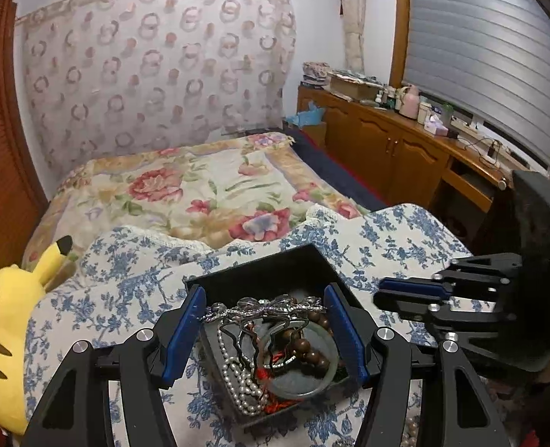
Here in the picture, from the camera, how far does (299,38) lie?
165.4cm

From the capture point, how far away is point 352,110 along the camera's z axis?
5.000 feet

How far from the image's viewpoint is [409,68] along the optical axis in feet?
4.444

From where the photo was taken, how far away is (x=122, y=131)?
149.7cm

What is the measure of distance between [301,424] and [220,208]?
729 mm

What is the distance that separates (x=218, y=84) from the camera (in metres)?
1.656

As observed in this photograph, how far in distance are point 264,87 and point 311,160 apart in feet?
3.664

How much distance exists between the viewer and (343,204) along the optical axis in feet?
2.820

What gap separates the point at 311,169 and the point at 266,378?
3.333 feet

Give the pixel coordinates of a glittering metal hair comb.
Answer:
(261, 309)

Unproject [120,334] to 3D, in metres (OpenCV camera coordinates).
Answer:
(-0.161, 0.116, 0.188)

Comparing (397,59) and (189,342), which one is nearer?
(189,342)

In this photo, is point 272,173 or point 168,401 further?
point 272,173

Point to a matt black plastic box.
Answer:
(266, 270)

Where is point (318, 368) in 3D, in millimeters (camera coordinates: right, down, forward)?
(39, 127, 177)

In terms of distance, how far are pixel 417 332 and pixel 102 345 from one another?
0.348m

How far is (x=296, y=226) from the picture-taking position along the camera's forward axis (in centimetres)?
73.9

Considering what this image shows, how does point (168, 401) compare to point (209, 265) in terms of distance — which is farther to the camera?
point (209, 265)

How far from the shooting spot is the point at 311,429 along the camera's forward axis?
14.2cm
